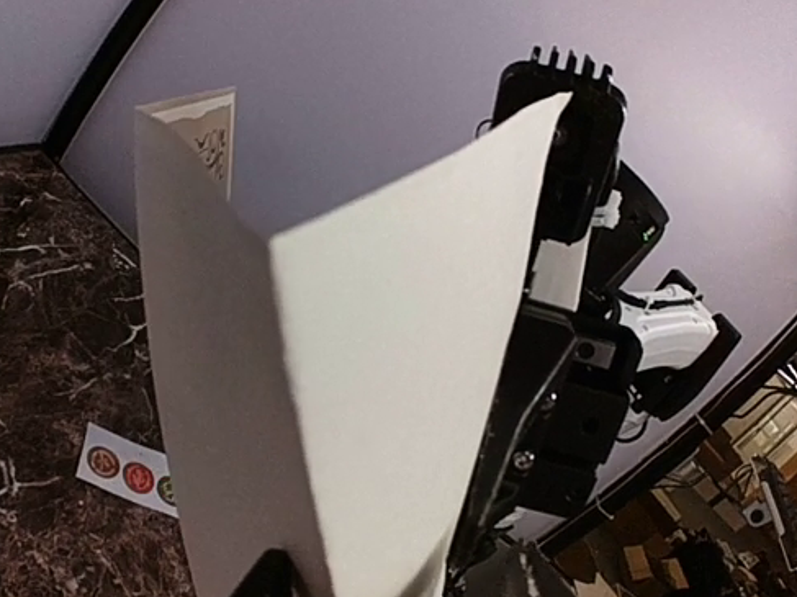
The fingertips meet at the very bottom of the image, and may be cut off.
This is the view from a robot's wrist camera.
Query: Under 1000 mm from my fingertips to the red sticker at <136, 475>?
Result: Yes.
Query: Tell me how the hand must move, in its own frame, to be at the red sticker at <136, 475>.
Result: 233 mm left / 265 mm down / 278 mm forward.
